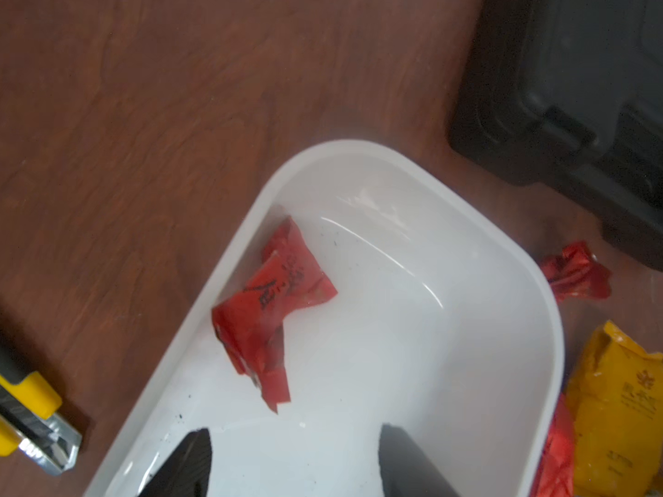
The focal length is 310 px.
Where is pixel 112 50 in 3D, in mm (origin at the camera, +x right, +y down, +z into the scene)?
(-125, -106, 168)

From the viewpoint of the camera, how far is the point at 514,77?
0.192 metres

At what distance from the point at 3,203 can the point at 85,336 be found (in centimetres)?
7.5

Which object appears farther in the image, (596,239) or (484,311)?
(596,239)

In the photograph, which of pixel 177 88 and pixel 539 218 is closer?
pixel 177 88

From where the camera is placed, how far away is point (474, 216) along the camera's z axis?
0.155 m

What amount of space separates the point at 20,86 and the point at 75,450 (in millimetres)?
177

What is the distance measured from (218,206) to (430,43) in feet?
0.653

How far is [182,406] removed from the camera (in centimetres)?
15.6

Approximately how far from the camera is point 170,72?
0.582 ft

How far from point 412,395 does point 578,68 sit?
0.205 metres

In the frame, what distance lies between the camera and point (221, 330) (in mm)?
123

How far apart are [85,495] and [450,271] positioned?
229 millimetres

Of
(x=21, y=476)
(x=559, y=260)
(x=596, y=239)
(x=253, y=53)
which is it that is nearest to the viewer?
(x=21, y=476)

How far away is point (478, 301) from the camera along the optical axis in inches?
7.58

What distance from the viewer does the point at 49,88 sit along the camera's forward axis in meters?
0.153

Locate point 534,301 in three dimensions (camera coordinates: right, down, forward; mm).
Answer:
(100, 25, 165)

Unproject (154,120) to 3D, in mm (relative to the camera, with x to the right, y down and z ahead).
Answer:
(-102, -69, 171)

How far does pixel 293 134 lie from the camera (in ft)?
0.657

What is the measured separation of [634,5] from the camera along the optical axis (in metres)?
0.222

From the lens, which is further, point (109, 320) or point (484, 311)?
point (484, 311)

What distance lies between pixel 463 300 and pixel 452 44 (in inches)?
7.33

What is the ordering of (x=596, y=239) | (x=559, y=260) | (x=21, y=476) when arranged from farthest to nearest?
(x=596, y=239) > (x=559, y=260) > (x=21, y=476)
